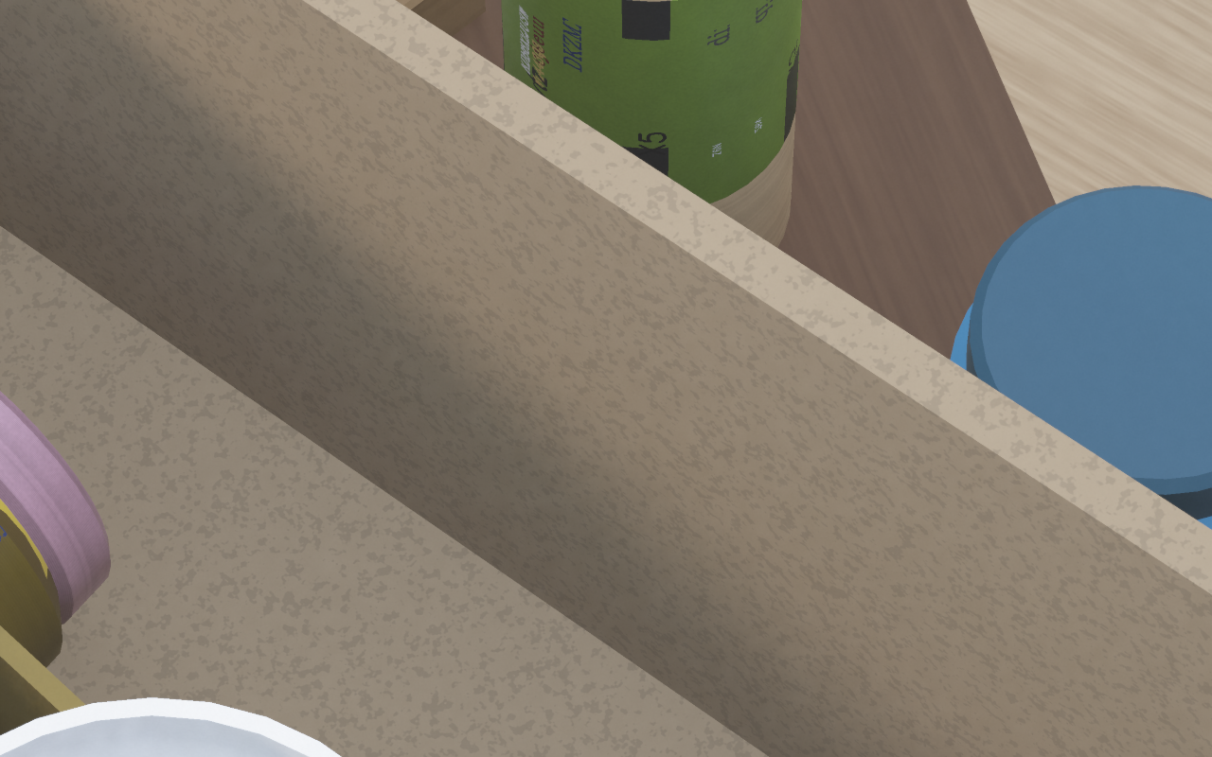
Please compute the straight-line distance between pixel <417, 103> and pixel <1150, 302>. (Unit: m) Roughly is fine. Just the number.
0.14
Estimate the real-world distance between pixel <606, 490> and pixel <668, 69>. (Unit: m) Roughly is fine. Just the number.
0.08
the depth at pixel <668, 69>? (Unit: m) Roughly is fine. Just the number.
0.94
Which lies at a shorter distance from the camera: pixel <1150, 302> or pixel <0, 331>?
pixel <1150, 302>
What distance is pixel <606, 490> from the camera at? (Unit: m) Roughly is fine. Just the number.
0.92
